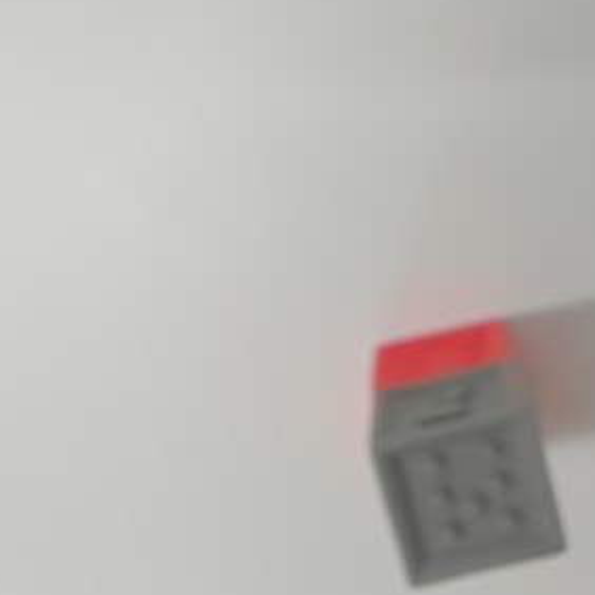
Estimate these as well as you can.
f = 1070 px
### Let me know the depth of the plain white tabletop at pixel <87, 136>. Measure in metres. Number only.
0.420

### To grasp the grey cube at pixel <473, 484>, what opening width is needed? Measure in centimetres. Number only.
5.2

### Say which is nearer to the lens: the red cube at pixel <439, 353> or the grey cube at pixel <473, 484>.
grey cube

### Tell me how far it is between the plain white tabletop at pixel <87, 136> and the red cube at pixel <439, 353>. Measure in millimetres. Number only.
162

